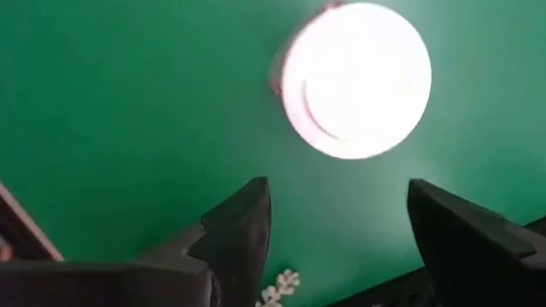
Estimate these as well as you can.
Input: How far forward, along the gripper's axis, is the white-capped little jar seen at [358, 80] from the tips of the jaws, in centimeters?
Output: 1.0
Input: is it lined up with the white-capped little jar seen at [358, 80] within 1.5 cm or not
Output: no
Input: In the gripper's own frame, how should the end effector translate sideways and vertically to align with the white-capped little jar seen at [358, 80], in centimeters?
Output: right by 0.4, up by 3.5
